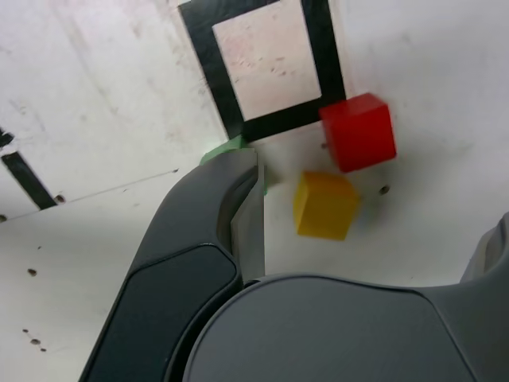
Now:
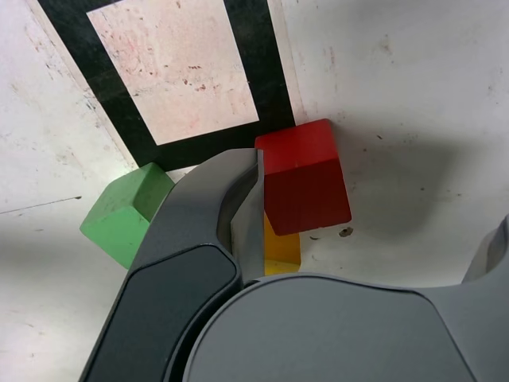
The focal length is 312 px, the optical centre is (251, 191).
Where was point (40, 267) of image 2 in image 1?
[126, 245]
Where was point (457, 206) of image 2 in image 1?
[469, 160]
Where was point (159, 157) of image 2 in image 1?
[245, 130]
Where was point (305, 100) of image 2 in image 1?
[354, 79]
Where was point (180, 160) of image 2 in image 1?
[261, 132]
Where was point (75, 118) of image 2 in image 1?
[187, 101]
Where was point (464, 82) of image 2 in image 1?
[461, 60]
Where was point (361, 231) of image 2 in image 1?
[396, 188]
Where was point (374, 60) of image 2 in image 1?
[400, 48]
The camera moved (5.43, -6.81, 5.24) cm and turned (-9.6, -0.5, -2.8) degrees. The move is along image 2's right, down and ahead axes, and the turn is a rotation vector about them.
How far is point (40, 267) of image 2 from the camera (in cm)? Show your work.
Same point in image 1: (126, 245)
Lens distortion: small
Corrected for the turn = (126, 245) rotated by (9.6, 0.5, 2.8) degrees = (130, 186)
Parallax in x = 130 - 40 = 90 px
Pixels from centre = 130 - 251 = -121 px
Depth = (focal length · move right - pixels from centre · move ahead) / parallax = (312 · 5.43 - (-121) · 5.24) / 90 = (1694.16 - (-634.04)) / 90 = 2328.2 / 90 = 25.9 cm
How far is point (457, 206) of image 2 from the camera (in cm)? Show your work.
Same point in image 1: (469, 160)
Lens distortion: small
Corrected for the turn = (469, 160) rotated by (9.6, 0.5, 2.8) degrees = (482, 117)
Parallax in y = 117 - 206 = -89 px
Pixels from centre = 117 - 191 = -74 px
Depth = (focal length · move down - pixels from centre · move ahead) / parallax = (312 · (-6.81) - (-74) · 5.24) / (-89) = (-2124.72 - (-387.76)) / (-89) = -1736.96 / (-89) = 19.5 cm
